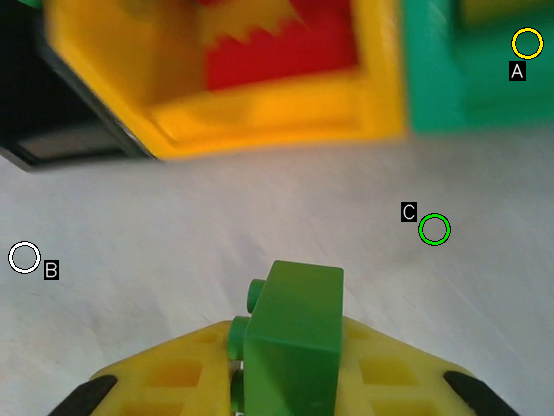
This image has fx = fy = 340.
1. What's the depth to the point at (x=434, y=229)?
About 14.9 cm.
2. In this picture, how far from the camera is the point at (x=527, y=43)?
About 9.1 cm.
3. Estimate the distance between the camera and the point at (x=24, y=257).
About 29.5 cm.
